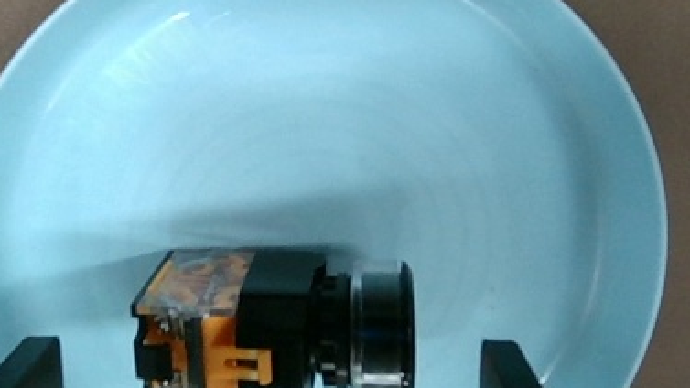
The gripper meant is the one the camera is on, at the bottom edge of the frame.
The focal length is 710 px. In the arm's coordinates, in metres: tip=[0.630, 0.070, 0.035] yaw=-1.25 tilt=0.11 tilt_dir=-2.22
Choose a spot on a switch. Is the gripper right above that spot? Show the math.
Switch: at (271, 326)
Where the gripper would land: (270, 378)
Offset right in the picture ≈ 0.001 m
Offset up in the picture ≈ 0.012 m
Picture right, in the arm's axes = (cos(yaw), sin(yaw)) = (cos(-1.25), sin(-1.25)) = (0.315, -0.949)
Picture up, in the arm's axes = (-sin(yaw), cos(yaw)) = (0.949, 0.315)
Move = offset right * picture right + offset up * picture up = 0.001 * (0.315, -0.949) + 0.012 * (0.949, 0.315) = (0.012, 0.003) m
Target = tip + move = (0.630, 0.070) + (0.012, 0.003) = (0.642, 0.073) m
Length of the move = sqrt(0.012^2 + 0.003^2) = 0.012 m
Lined up (within 0.02 m)? 0.012 < 0.02, so yes
